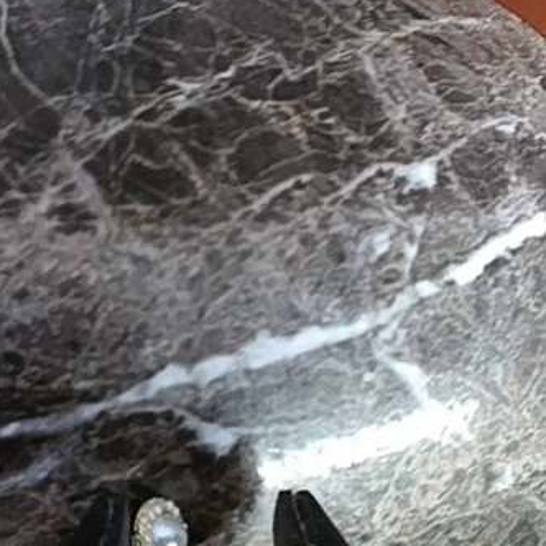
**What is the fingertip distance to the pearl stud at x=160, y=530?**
Approximately 0.9 cm.

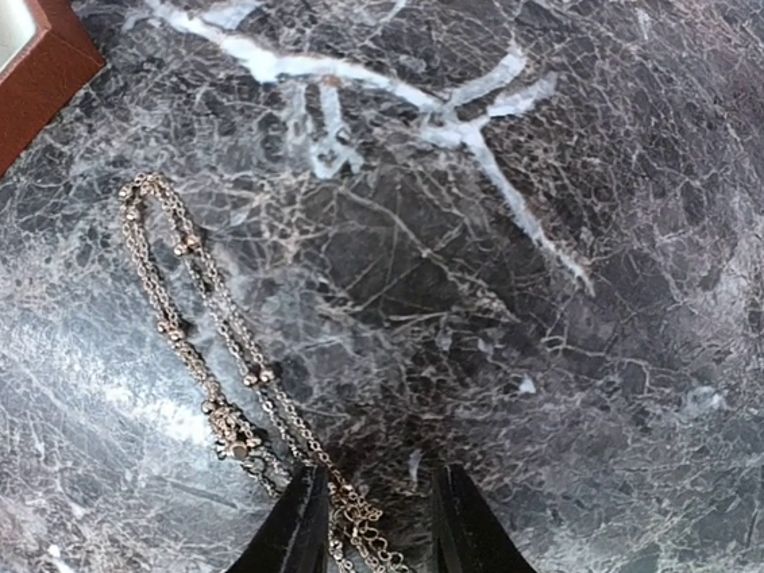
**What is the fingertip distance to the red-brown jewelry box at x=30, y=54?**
Approximately 12.0 cm.

